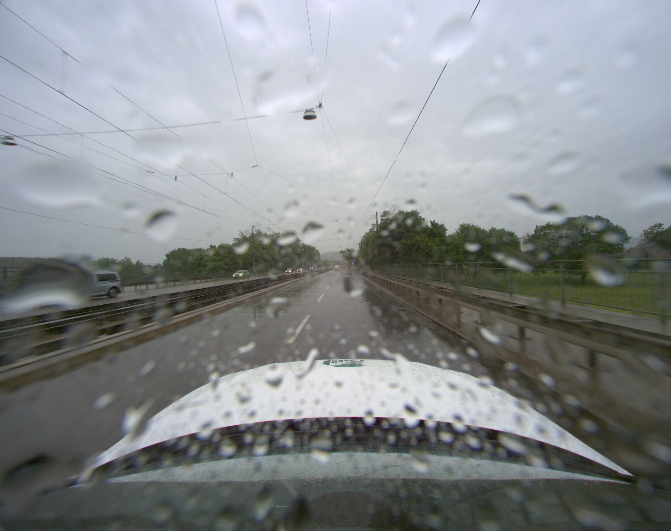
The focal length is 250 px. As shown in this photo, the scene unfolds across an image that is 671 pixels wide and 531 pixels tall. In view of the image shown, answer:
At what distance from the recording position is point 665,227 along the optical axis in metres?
67.5

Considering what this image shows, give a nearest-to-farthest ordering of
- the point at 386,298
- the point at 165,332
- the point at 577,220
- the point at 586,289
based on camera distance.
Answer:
1. the point at 165,332
2. the point at 586,289
3. the point at 386,298
4. the point at 577,220

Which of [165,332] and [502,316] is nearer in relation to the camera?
[502,316]

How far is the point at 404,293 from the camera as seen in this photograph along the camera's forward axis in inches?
473

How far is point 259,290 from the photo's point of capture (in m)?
14.8

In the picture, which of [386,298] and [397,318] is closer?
[397,318]

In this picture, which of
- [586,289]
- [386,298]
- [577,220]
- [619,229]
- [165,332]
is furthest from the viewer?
[577,220]

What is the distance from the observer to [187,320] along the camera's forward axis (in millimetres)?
7350

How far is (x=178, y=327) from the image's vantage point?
683 centimetres

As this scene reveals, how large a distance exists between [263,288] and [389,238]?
2983 cm

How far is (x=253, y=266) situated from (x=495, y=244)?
59754 mm

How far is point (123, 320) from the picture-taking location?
772cm

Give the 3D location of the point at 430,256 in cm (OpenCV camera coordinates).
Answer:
(1325, -114, 3668)

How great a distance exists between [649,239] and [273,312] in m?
108

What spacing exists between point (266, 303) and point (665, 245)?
106784 millimetres

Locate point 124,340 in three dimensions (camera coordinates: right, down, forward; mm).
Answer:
(-4502, 1571, 5238)

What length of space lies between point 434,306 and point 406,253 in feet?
100

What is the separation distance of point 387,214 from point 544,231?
42575 mm

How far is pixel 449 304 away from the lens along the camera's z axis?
27.9 ft

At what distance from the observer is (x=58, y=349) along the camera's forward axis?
4.49 meters

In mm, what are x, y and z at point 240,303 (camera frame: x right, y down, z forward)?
(-4430, 1729, 11174)

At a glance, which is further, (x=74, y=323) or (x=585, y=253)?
(x=585, y=253)

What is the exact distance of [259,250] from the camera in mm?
74328
